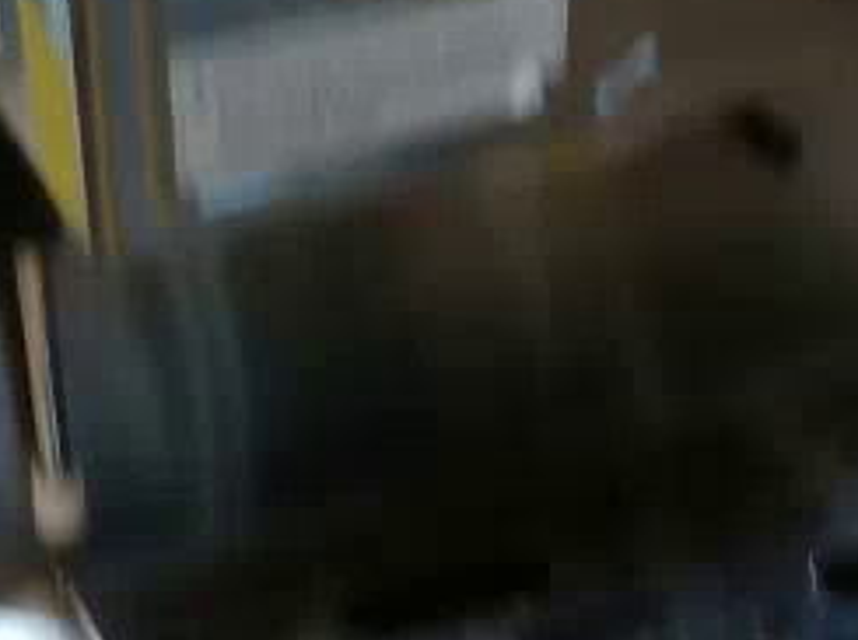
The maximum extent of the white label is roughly 2.7 inches.
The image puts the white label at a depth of 13.4 inches.
